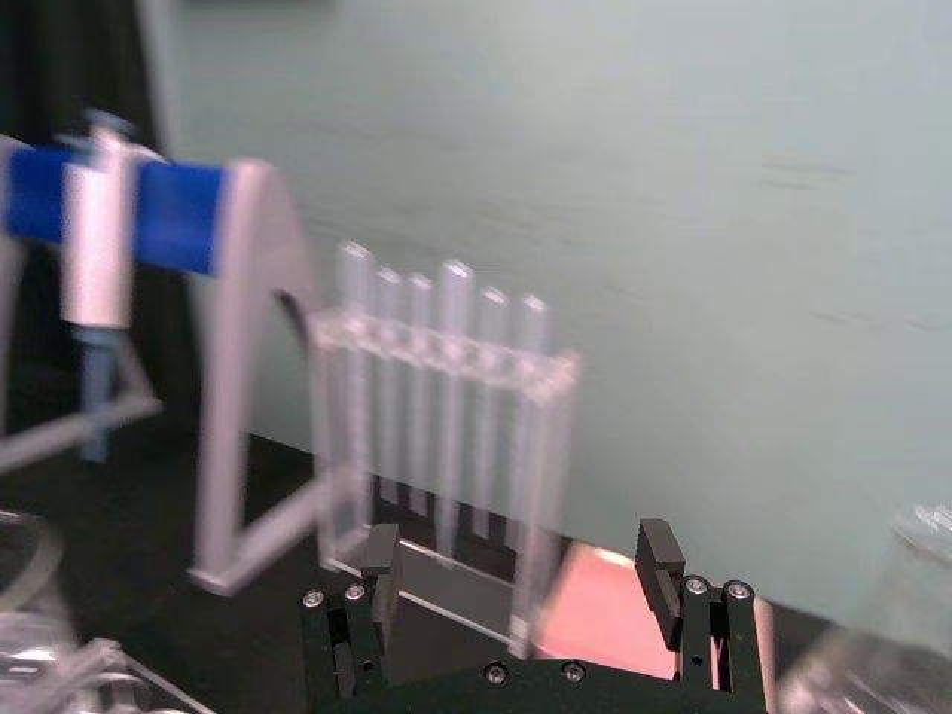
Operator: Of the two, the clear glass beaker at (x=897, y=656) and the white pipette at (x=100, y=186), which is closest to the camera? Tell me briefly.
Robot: That would be the clear glass beaker.
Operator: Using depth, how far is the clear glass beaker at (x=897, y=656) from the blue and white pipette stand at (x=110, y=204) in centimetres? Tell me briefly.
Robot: That's roughly 49.9 cm.
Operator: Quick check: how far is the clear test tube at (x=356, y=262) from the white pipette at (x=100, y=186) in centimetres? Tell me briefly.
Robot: That's roughly 18.2 cm.
